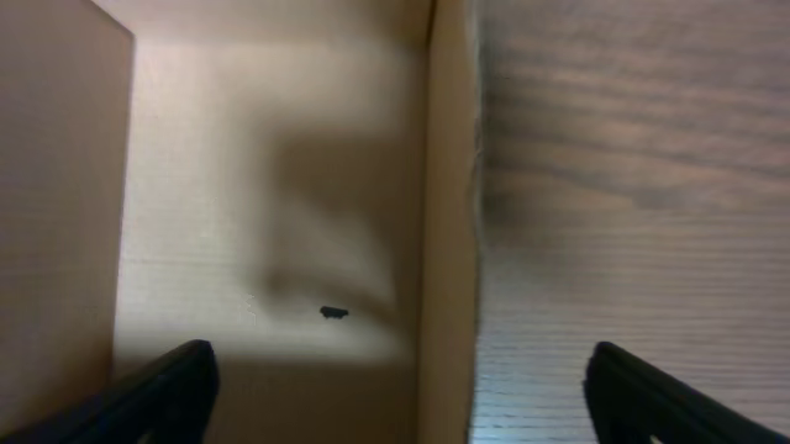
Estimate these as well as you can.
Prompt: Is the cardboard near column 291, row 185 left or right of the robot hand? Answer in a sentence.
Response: For the cardboard near column 291, row 185, it's left.

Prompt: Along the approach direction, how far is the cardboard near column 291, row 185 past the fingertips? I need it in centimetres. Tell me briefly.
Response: Looks like 9.8 centimetres.

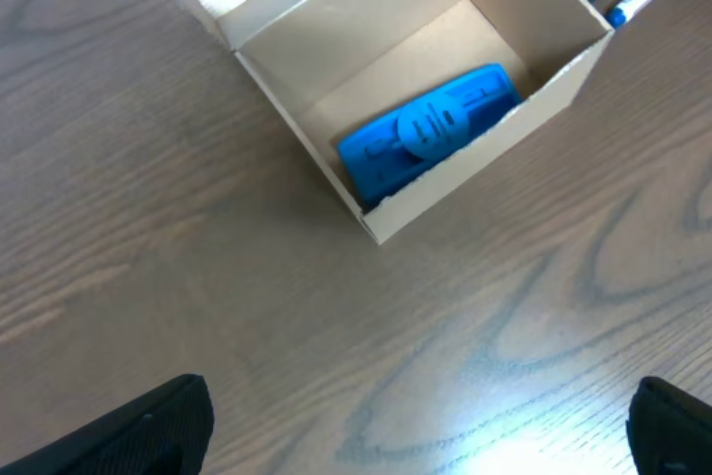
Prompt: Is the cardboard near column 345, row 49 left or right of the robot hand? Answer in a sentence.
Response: For the cardboard near column 345, row 49, it's left.

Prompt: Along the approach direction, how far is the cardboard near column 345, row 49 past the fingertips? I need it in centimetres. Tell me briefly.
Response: Looks like 30.6 centimetres.

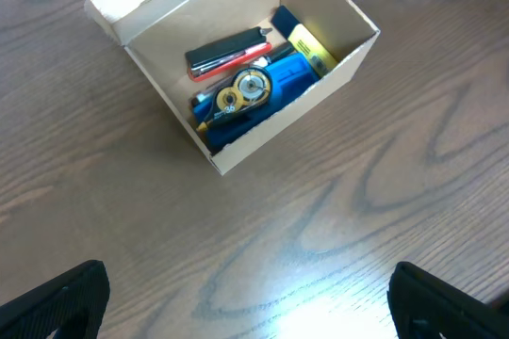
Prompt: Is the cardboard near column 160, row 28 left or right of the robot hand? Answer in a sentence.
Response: For the cardboard near column 160, row 28, it's left.

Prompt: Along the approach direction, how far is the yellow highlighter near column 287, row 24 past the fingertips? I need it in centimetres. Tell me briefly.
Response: Looks like 33.3 centimetres.

